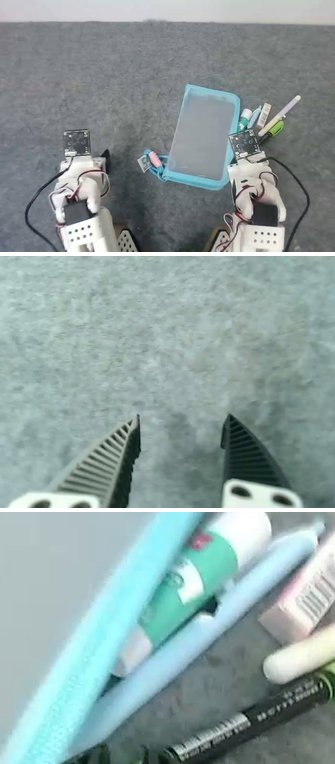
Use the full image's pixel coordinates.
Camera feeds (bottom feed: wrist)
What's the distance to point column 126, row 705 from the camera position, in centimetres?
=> About 17.1 centimetres.
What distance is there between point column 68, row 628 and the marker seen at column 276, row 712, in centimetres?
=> About 7.8 centimetres.
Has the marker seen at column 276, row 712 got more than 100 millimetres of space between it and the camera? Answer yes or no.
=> Yes.
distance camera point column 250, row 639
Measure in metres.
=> About 0.200 metres.
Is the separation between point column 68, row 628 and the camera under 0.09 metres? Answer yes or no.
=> No.
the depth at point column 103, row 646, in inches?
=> About 6.1 inches.
